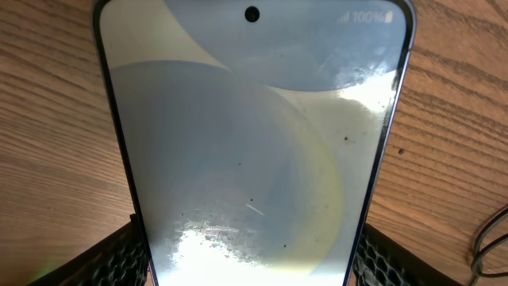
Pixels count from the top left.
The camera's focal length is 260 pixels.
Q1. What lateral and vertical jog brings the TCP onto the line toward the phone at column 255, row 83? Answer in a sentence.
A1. To center the phone at column 255, row 83 on the tool axis, the gripper moves 0.0 inches right and 2.3 inches up.

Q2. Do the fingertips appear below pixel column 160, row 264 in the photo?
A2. No.

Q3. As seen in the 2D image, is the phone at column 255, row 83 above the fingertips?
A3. Yes.

